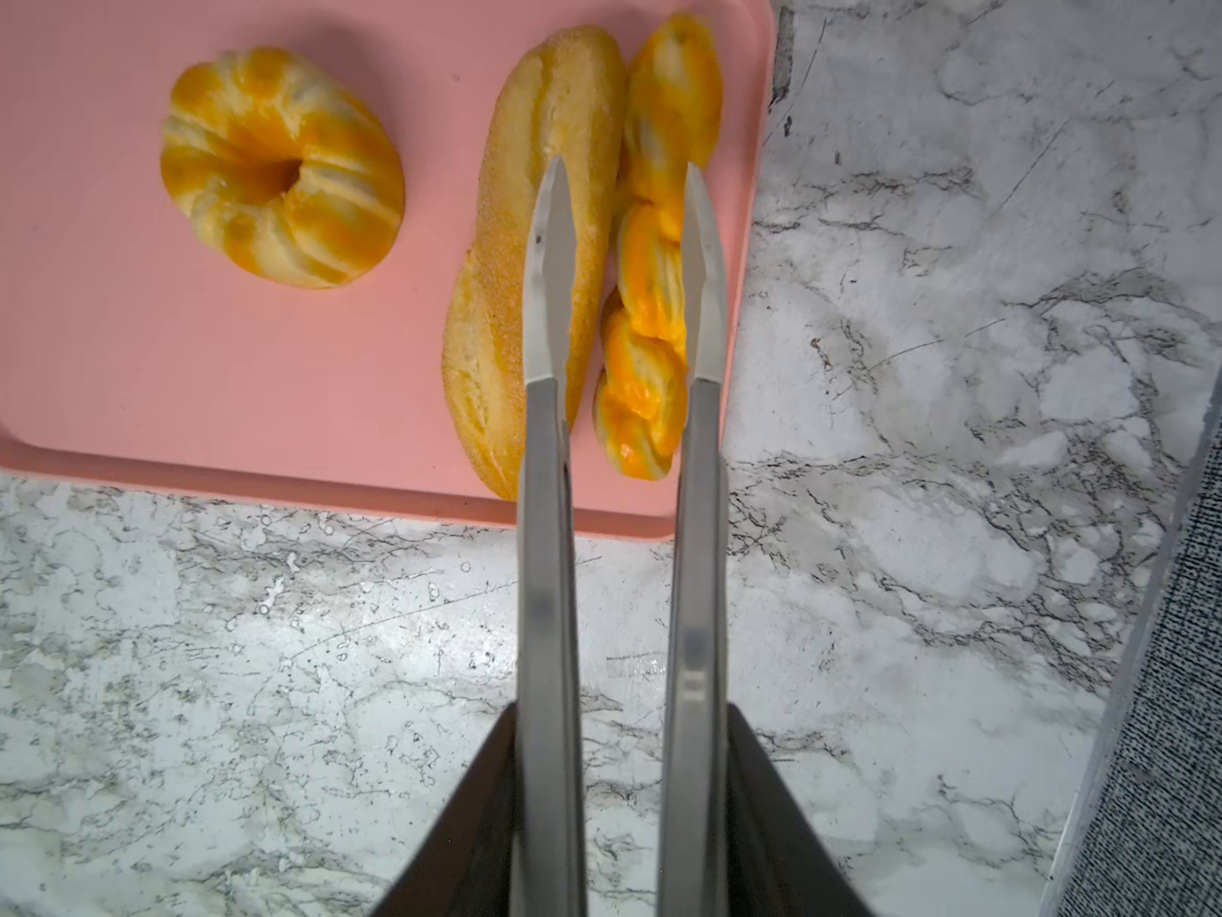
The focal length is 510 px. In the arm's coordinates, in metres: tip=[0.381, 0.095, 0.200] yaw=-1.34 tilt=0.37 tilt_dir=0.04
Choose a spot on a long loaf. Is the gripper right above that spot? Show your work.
Long loaf: pixel (485, 358)
Going straight down, the gripper lands at: (595, 503)
Offset right in the image ~ -0.047 m
Offset up in the image ~ 0.072 m
Image right, in the arm's axes = (cos(yaw), sin(yaw)) = (cos(-1.34), sin(-1.34)) = (0.229, -0.973)
Image up, in the arm's axes = (-sin(yaw), cos(yaw)) = (0.973, 0.229)
Move = offset right * image right + offset up * image up = -0.047 * (0.229, -0.973) + 0.072 * (0.973, 0.229) = (0.059, 0.062) m
Target = tip + move = (0.381, 0.095) + (0.059, 0.062) = (0.440, 0.157) m
Distance to move = sqrt(0.059**2 + 0.062**2) = 0.086 m
Lined up (within 0.02 m)? 0.086 >= 0.02, so no
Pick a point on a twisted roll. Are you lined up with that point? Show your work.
Twisted roll: pixel (648, 318)
Going straight down, the gripper lands at: (595, 503)
Offset right in the image ~ 0.026 m
Offset up in the image ~ 0.089 m
Image right, in the arm's axes = (cos(yaw), sin(yaw)) = (cos(-1.34), sin(-1.34)) = (0.229, -0.973)
Image up, in the arm's axes = (-sin(yaw), cos(yaw)) = (0.973, 0.229)
Move = offset right * image right + offset up * image up = 0.026 * (0.229, -0.973) + 0.089 * (0.973, 0.229) = (0.093, -0.005) m
Target = tip + move = (0.381, 0.095) + (0.093, -0.005) = (0.474, 0.090) m
Distance to move = sqrt(0.093**2 + (-0.005)**2) = 0.093 m
Lined up (within 0.02 m)? 0.093 >= 0.02, so no
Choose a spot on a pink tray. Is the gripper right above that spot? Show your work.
Pink tray: pixel (72, 358)
Going straight down, the gripper lands at: (595, 503)
Offset right in the image ~ -0.261 m
Offset up in the image ~ 0.075 m
Image right, in the arm's axes = (cos(yaw), sin(yaw)) = (cos(-1.34), sin(-1.34)) = (0.229, -0.973)
Image up, in the arm's axes = (-sin(yaw), cos(yaw)) = (0.973, 0.229)
Move = offset right * image right + offset up * image up = -0.261 * (0.229, -0.973) + 0.075 * (0.973, 0.229) = (0.013, 0.271) m
Target = tip + move = (0.381, 0.095) + (0.013, 0.271) = (0.394, 0.366) m
Distance to move = sqrt(0.013**2 + 0.271**2) = 0.271 m
Lined up (within 0.02 m)? 0.271 >= 0.02, so no
